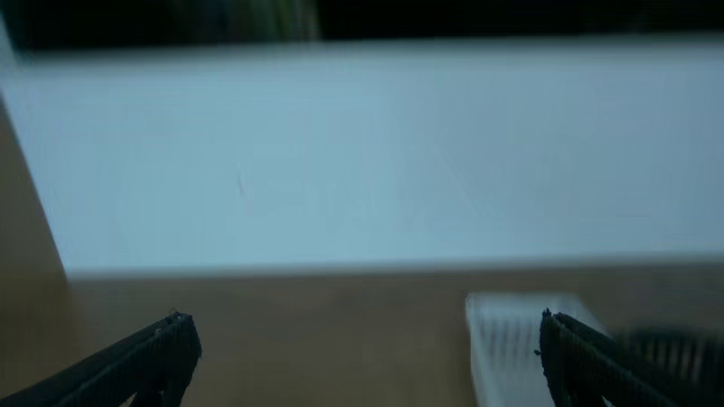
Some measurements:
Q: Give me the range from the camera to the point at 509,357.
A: The depth is 43.5cm.
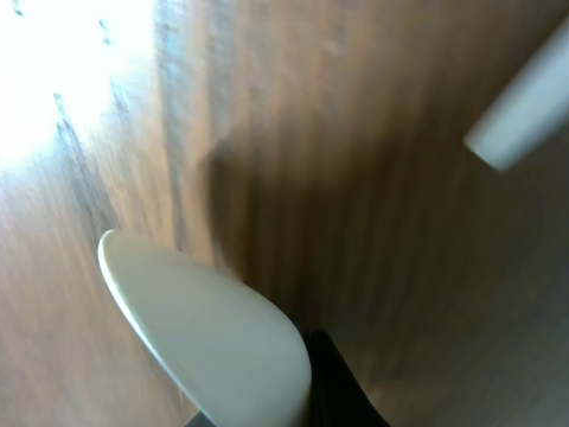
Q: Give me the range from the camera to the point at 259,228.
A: The depth is 8.0cm.
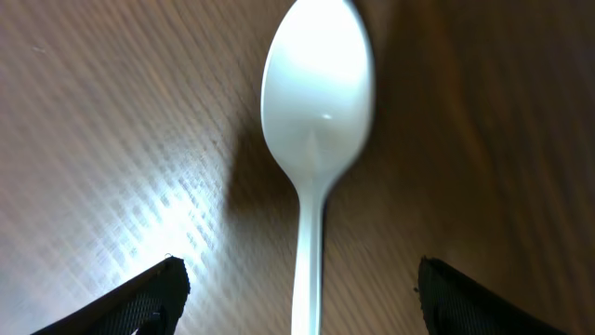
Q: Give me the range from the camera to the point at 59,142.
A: The depth is 11.3cm.
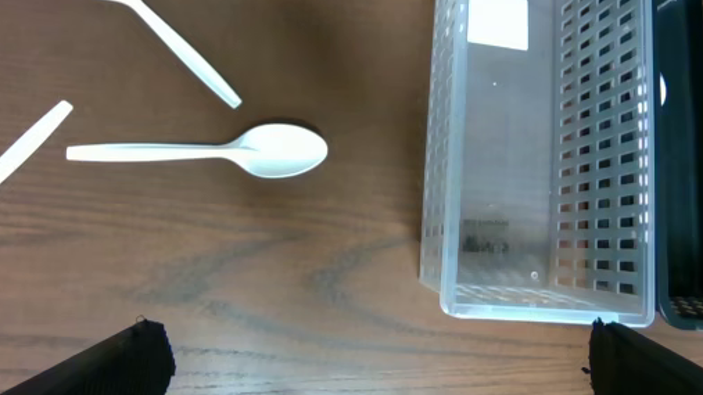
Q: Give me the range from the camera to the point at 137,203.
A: The depth is 30.2cm.
